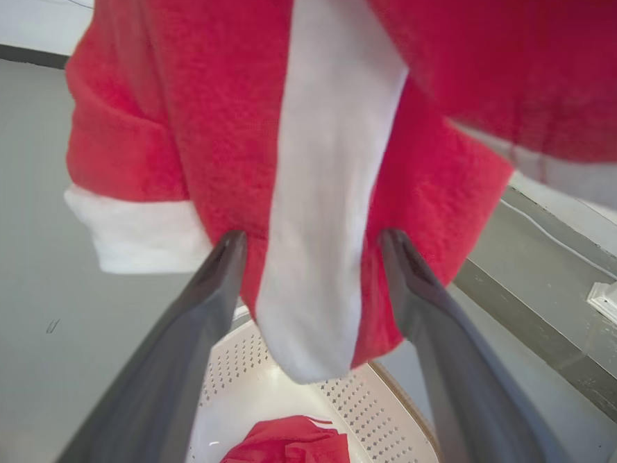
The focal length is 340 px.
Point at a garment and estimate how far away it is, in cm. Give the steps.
Position in the image: (293, 439)
Endpoints: (244, 439), (346, 439)
Span in pixels = 346 - 244 = 102 px
Actual span ≈ 13.3 cm
Distance = focal length * actual span / span in pixels = 340 * 13.3 / 102 = 44.3 cm
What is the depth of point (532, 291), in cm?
61.2
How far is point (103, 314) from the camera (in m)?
0.523
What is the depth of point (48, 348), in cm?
47.4
